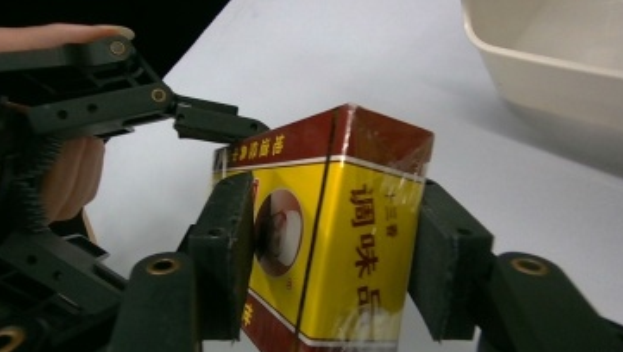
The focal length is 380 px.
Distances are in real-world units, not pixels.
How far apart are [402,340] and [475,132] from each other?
0.369ft

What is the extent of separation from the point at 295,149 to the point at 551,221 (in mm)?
127

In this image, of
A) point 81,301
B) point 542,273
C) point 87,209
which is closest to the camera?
point 542,273

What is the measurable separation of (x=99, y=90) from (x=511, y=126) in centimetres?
19.1

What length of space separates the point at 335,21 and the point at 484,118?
0.168 metres

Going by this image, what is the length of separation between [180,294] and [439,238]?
0.047 m

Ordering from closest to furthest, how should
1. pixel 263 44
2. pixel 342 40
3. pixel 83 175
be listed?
pixel 83 175
pixel 342 40
pixel 263 44

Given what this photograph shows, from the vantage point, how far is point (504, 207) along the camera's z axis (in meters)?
0.176

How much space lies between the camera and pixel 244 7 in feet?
1.397

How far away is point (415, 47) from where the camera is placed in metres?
0.255

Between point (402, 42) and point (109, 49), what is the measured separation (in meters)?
0.196

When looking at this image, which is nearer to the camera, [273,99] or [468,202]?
[468,202]

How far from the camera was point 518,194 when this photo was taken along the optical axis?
6.94 inches

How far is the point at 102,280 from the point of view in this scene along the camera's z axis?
125 millimetres

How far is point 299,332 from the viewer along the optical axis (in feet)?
0.268

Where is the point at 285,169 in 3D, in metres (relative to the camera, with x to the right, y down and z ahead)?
(-0.007, -0.002, 0.102)

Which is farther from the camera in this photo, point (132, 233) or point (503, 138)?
point (132, 233)

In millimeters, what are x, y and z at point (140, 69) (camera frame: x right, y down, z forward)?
(-65, -40, 138)

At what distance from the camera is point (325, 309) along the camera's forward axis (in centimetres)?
8.0

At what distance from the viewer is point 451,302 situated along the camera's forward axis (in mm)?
71

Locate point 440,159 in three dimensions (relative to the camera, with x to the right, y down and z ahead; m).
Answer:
(0.069, -0.009, 0.205)

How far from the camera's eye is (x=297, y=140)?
9.9 centimetres

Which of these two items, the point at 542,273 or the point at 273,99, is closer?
the point at 542,273
